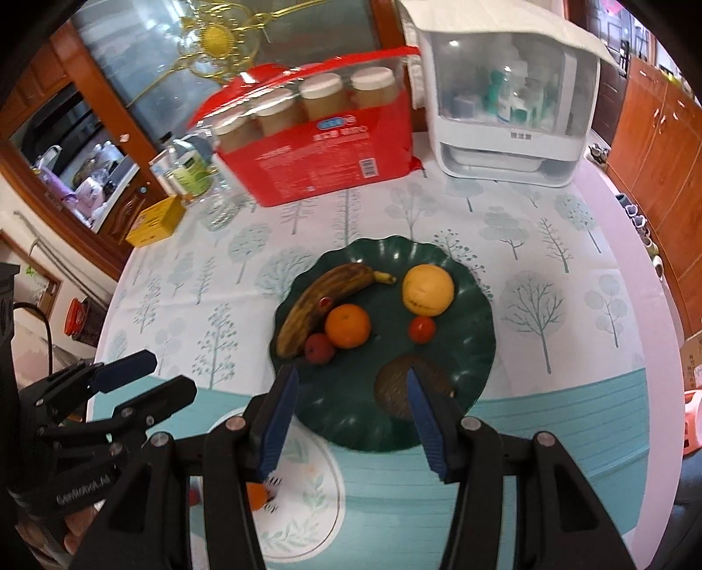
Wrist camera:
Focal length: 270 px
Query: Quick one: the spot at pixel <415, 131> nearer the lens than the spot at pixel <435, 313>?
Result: no
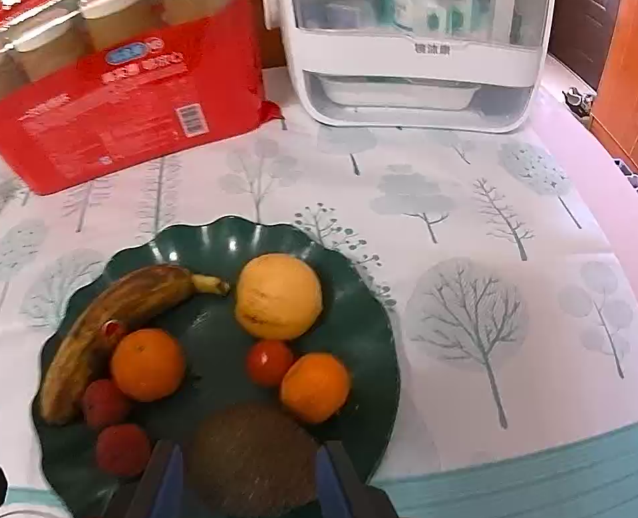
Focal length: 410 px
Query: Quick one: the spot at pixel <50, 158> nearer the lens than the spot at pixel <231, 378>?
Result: no
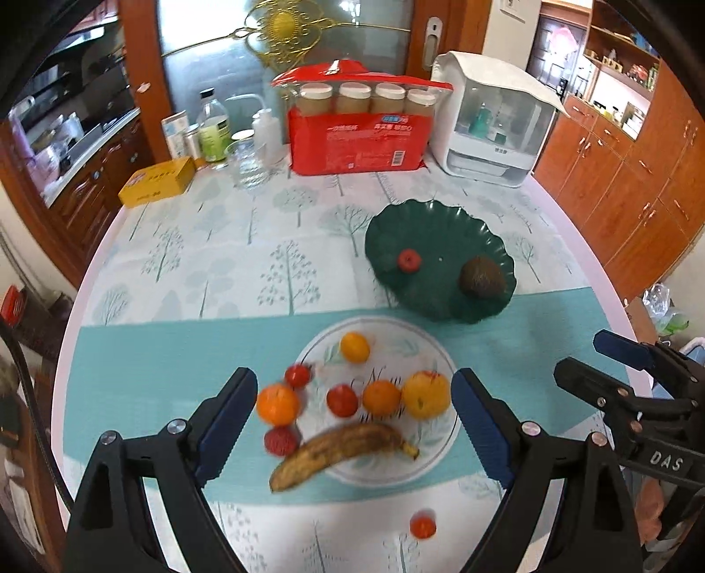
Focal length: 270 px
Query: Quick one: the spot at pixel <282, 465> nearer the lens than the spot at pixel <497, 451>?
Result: no
